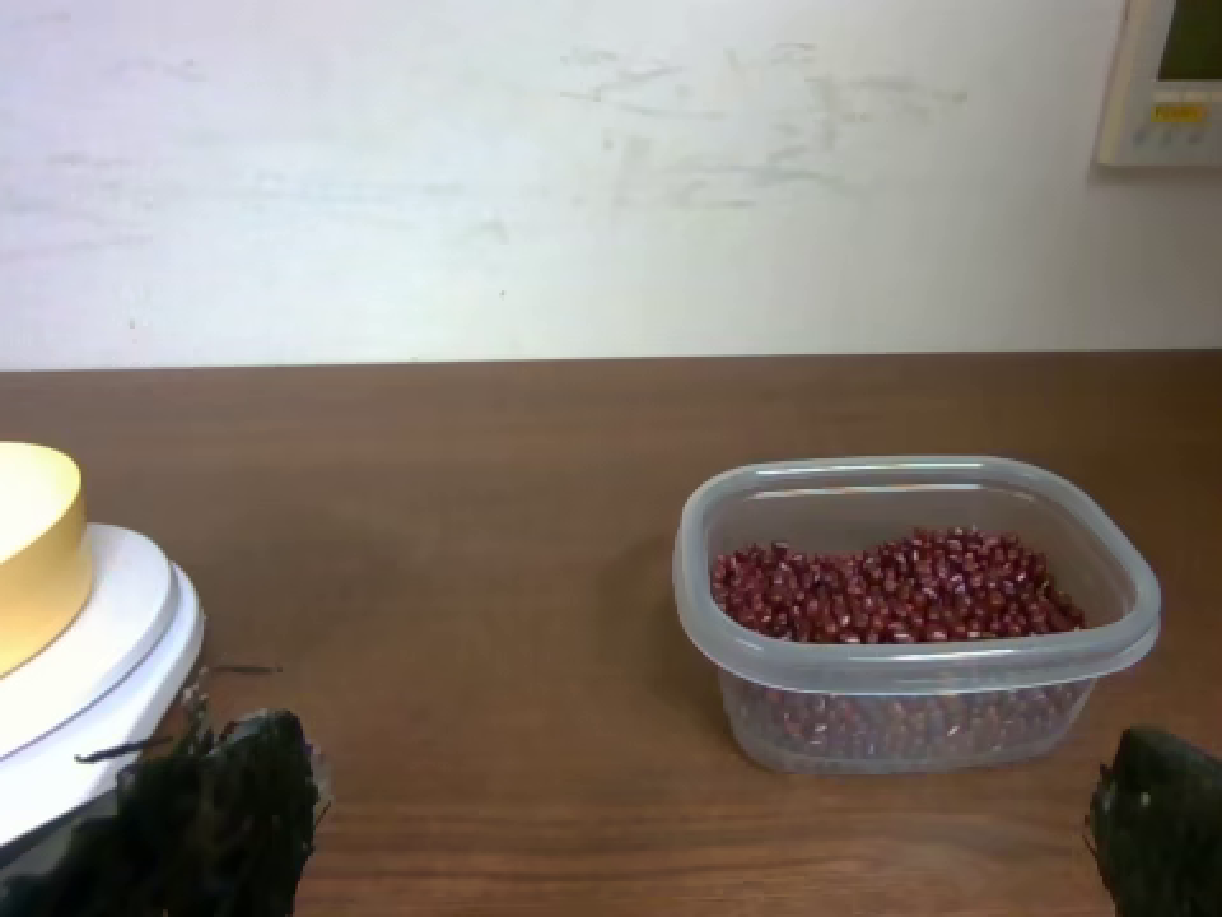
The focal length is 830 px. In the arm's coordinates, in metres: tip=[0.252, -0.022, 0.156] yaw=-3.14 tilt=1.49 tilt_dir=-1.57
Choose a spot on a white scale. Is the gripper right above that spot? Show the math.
White scale: at (1, 775)
Going straight down, the gripper lands: below the image
Offset right in the image ≈ -0.233 m
Offset up in the image ≈ 0.113 m
Image right, in the arm's axes = (cos(yaw), sin(yaw)) = (cos(-3.14), sin(-3.14)) = (-1.000, -0.002)
Image up, in the arm's axes = (-sin(yaw), cos(yaw)) = (0.002, -1.000)
Move = offset right × image right + offset up × image up = -0.233 × (-1.000, -0.002) + 0.113 × (0.002, -1.000) = (0.233, -0.113) m
Goal = tip + move = (0.252, -0.022) + (0.233, -0.113) = (0.485, -0.135) m
Distance to move = √(0.233² + (-0.113)²) = 0.259 m
Lined up (within 0.02 m)? 0.259 ≥ 0.02, so no
